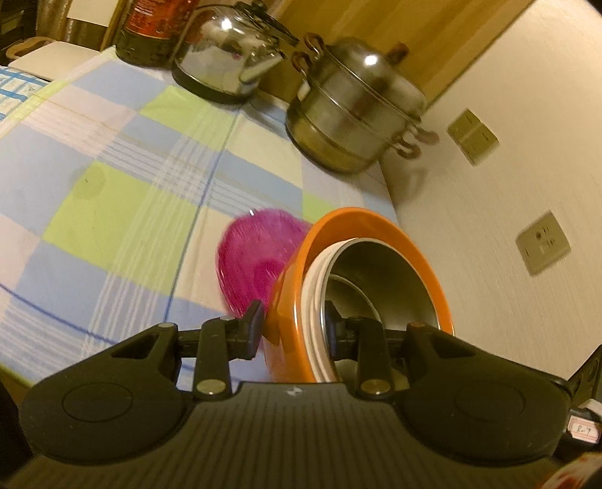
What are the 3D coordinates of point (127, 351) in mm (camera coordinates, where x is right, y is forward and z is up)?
(-52, 72, -36)

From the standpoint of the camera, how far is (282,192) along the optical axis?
0.499 meters

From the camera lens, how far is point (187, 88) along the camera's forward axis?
51.9 centimetres

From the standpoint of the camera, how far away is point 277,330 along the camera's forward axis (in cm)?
11.8

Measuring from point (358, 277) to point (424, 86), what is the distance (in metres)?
0.752

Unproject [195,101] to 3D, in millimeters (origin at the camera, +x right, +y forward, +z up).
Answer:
(-207, 516, 287)

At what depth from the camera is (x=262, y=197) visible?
46.3cm

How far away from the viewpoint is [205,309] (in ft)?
0.987

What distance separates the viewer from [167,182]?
1.221 feet

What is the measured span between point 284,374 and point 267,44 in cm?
59.3

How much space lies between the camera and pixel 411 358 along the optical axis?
0.267ft

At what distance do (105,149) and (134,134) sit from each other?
0.206 feet

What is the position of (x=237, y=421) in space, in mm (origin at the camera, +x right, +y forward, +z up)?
(-12, 48, -38)

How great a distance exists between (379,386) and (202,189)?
394 mm

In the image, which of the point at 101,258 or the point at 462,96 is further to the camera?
the point at 462,96

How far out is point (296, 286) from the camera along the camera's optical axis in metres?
0.119

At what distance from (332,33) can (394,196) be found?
0.479 m

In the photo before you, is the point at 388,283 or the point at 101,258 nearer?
the point at 388,283

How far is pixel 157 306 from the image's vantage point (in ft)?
0.890

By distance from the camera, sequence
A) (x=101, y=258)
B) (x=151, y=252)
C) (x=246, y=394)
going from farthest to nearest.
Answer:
(x=151, y=252) → (x=101, y=258) → (x=246, y=394)

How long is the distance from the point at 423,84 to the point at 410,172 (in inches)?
10.80

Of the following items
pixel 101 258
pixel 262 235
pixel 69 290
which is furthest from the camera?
pixel 262 235

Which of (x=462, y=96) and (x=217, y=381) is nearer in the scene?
(x=217, y=381)
